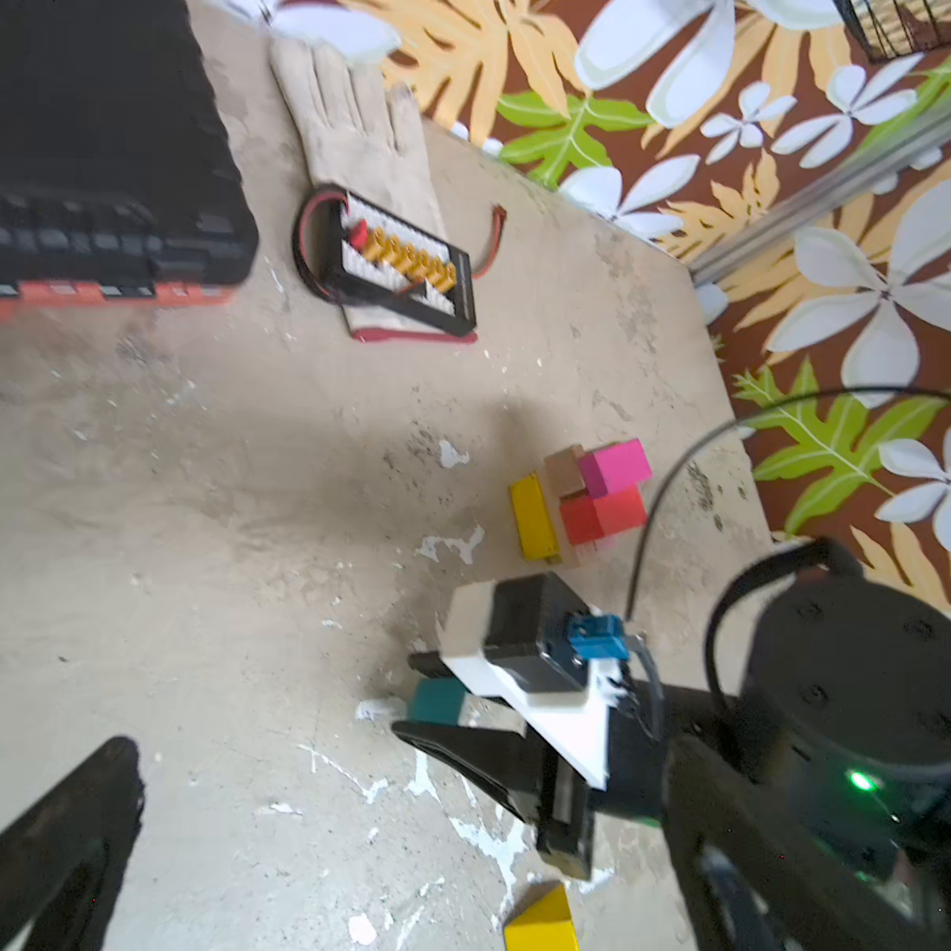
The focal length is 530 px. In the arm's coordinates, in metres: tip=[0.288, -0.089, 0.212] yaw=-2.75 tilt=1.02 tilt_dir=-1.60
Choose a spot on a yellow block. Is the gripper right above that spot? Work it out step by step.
Yellow block: at (550, 909)
Going straight down, the gripper lands at: (151, 750)
Gap right in the image ~ 0.242 m
Gap up in the image ~ -0.087 m
Image right, in the arm's axes = (cos(yaw), sin(yaw)) = (cos(-2.75), sin(-2.75)) = (-0.924, -0.382)
Image up, in the arm's axes = (-sin(yaw), cos(yaw)) = (0.382, -0.924)
Move = gap right * image right + gap up * image up = 0.242 * (-0.924, -0.382) + (-0.087) * (0.382, -0.924) = (-0.257, -0.012) m
Target = tip + move = (0.288, -0.089) + (-0.257, -0.012) = (0.031, -0.101) m
Length of the move = sqrt((-0.257)**2 + (-0.012)**2) = 0.257 m
Lined up (within 0.02 m)? 0.257 >= 0.02, so no
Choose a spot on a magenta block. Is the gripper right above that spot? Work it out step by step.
Magenta block: at (613, 467)
Going straight down, the gripper lands at: (151, 750)
Gap right in the image ~ 0.254 m
Gap up in the image ~ 0.161 m
Image right, in the arm's axes = (cos(yaw), sin(yaw)) = (cos(-2.75), sin(-2.75)) = (-0.924, -0.382)
Image up, in the arm's axes = (-sin(yaw), cos(yaw)) = (0.382, -0.924)
Move = gap right * image right + gap up * image up = 0.254 * (-0.924, -0.382) + 0.161 * (0.382, -0.924) = (-0.173, -0.246) m
Target = tip + move = (0.288, -0.089) + (-0.173, -0.246) = (0.115, -0.335) m
Length of the move = sqrt((-0.173)**2 + (-0.246)**2) = 0.301 m
Lined up (within 0.02 m)? 0.301 >= 0.02, so no
